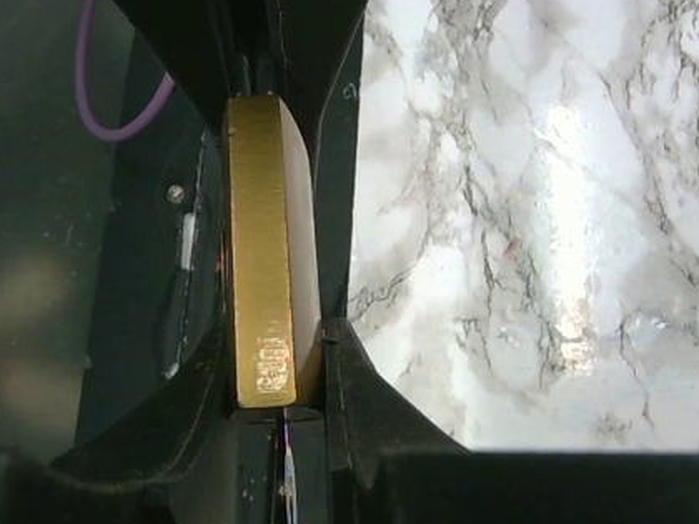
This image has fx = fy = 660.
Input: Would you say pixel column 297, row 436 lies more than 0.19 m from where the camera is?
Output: yes
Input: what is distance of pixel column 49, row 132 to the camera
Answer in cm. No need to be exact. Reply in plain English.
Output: The distance from the camera to pixel column 49, row 132 is 44 cm.
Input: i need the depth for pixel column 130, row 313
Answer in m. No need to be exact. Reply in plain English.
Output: Pixel column 130, row 313 appears at a camera distance of 0.40 m.
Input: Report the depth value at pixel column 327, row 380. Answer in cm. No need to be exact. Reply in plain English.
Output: Looking through the camera, pixel column 327, row 380 is about 11 cm away.
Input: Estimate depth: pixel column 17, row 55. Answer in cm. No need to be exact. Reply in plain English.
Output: From the lens, pixel column 17, row 55 is about 46 cm away.
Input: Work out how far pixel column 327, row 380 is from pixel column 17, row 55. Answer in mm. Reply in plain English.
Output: As the crow flies, pixel column 327, row 380 to pixel column 17, row 55 is 466 mm.
